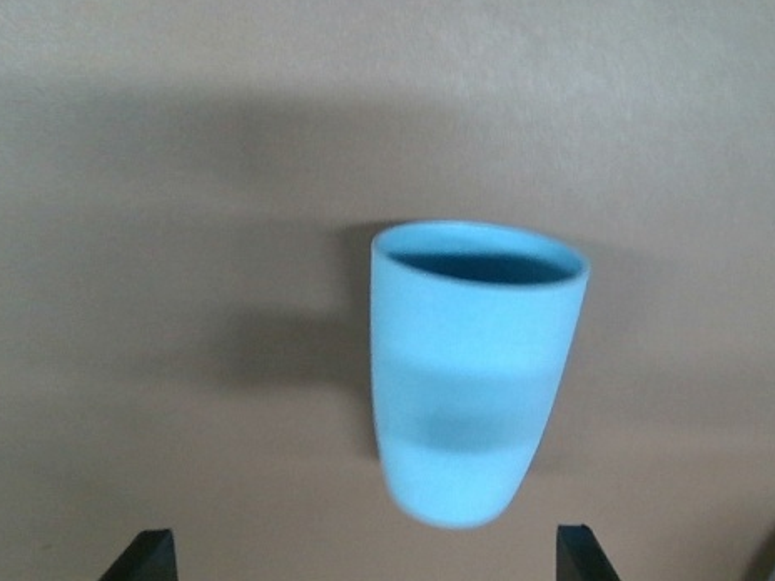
Move the end effector until it points at the cup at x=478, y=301 — how far in each direction, sideways and vertical? Use cm. No need to be exact. Answer in JSON. Count right and up as positive.
Answer:
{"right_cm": 3, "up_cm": 6}
How far should the end effector advance along its axis to be level with the cup? Use cm. No need to be exact. Answer in JSON.
Answer:
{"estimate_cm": 5}
